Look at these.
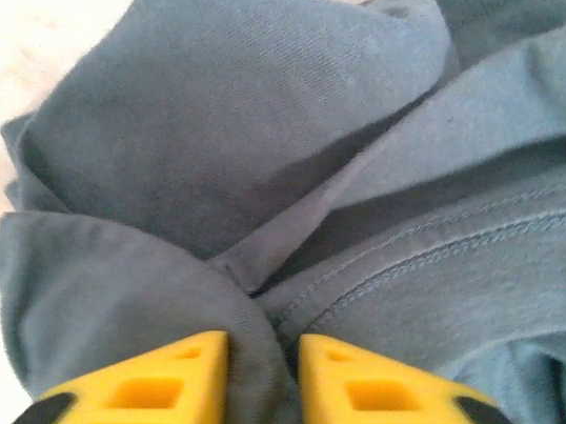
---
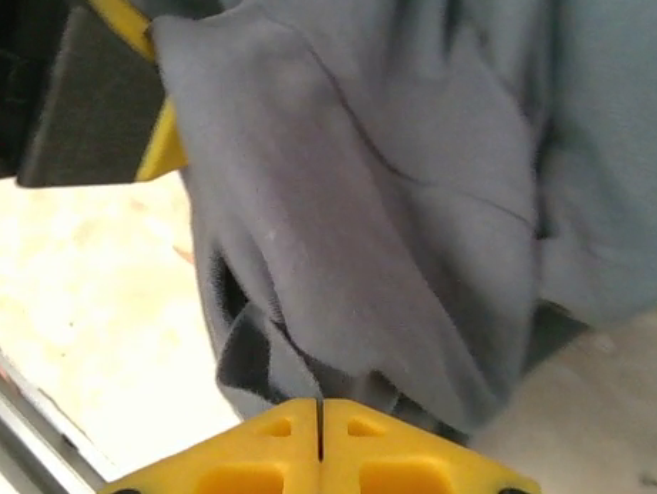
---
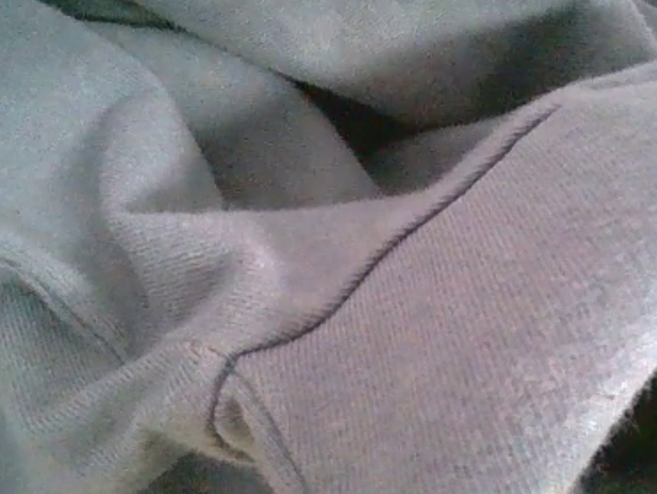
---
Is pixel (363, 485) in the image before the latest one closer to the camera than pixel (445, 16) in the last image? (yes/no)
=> yes
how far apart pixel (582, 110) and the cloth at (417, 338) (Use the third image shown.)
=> 3.9 cm
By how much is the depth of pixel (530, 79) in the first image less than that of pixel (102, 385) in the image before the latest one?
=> 13.6 cm
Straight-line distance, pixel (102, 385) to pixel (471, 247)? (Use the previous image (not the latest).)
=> 16.7 cm
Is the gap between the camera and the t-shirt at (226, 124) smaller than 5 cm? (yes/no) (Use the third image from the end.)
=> no
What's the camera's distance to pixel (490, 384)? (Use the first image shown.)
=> 10.3 cm
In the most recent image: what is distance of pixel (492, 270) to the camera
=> 7.0 cm
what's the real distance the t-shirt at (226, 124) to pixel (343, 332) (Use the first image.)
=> 6.0 cm
